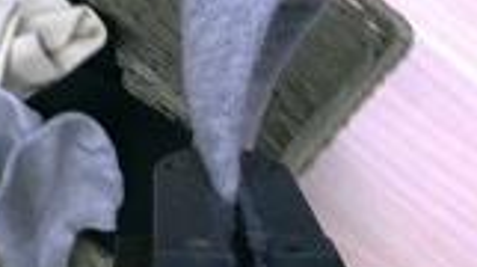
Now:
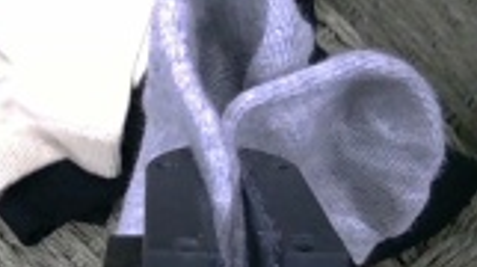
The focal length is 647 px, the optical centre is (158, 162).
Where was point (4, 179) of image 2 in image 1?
out of view
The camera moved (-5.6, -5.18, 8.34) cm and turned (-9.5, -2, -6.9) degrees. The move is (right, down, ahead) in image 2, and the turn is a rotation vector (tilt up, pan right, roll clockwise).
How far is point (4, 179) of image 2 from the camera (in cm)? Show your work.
Same point in image 1: out of view, so can't triangulate
Depth by eye ≈ 22.4 cm
